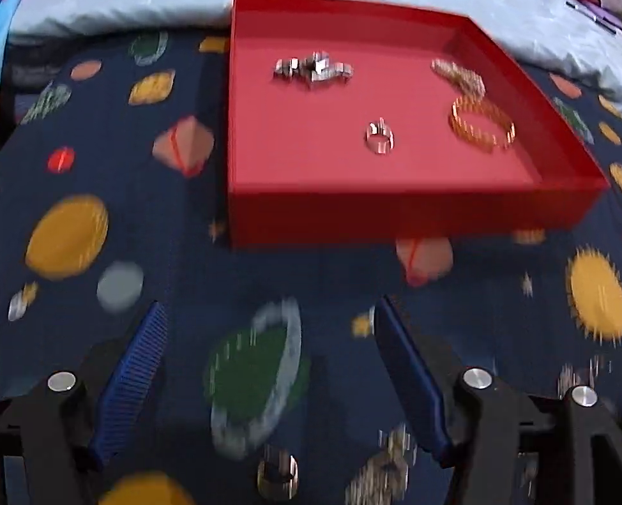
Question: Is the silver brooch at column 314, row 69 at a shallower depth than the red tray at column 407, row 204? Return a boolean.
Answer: False

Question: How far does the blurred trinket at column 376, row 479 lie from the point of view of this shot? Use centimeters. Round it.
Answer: 15 centimetres.

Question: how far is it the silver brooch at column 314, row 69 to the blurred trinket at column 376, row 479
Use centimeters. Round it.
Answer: 28 centimetres.

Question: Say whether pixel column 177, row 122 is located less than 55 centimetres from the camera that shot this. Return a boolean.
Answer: True

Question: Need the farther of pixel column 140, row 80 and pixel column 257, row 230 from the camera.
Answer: Pixel column 140, row 80.

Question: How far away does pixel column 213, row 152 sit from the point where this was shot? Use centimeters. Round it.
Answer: 24 centimetres.

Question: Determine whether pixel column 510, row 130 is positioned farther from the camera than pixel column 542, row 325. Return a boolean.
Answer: True

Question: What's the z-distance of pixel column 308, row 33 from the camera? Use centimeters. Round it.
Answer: 33 centimetres.

